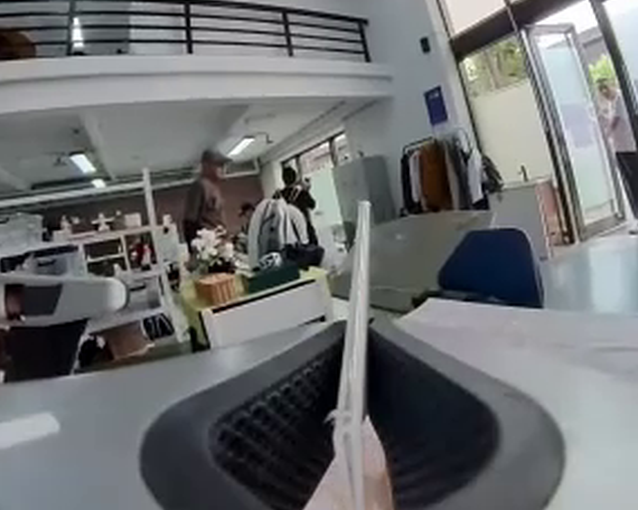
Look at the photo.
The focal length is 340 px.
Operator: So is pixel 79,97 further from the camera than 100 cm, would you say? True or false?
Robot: True.
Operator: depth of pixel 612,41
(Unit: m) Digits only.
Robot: 2.014
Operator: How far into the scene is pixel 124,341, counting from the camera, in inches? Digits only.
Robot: 139.6
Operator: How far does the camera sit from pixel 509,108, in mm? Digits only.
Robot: 3226
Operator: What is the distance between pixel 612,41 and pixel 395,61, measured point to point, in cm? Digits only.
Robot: 281.6
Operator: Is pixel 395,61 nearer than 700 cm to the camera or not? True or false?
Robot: True.
